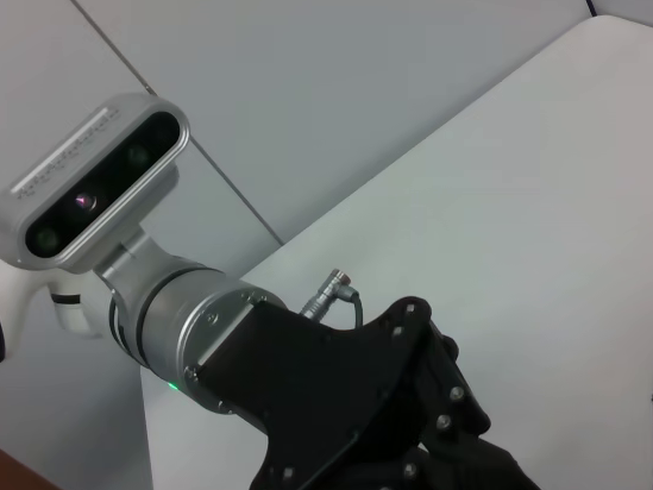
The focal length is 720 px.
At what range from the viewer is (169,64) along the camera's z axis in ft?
1.662

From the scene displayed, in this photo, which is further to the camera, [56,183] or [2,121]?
[2,121]

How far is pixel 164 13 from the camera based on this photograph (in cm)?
49.3

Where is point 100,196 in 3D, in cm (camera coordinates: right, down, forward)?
(-6.3, -1.3, 20.1)

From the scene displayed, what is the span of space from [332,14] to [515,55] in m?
0.167

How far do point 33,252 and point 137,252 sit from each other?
0.140 feet

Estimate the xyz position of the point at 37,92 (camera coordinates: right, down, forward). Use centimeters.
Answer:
(-19.4, -10.3, 48.5)

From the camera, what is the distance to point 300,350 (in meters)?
0.197

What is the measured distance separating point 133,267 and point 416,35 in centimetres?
39.5

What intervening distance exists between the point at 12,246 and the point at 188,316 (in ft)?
0.174

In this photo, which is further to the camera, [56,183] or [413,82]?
[413,82]

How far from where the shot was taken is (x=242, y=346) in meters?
0.213

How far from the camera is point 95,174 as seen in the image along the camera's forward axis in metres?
0.198

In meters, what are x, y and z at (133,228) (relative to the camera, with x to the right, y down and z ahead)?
(-0.061, -0.005, 0.229)

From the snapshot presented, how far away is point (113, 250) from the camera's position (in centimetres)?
23.1

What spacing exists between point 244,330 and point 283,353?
0.022 metres

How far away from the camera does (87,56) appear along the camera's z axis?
48.7cm

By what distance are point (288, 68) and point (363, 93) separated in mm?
67

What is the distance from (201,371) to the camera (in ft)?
0.713

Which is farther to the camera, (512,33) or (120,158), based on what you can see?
(512,33)

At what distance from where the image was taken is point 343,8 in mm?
537
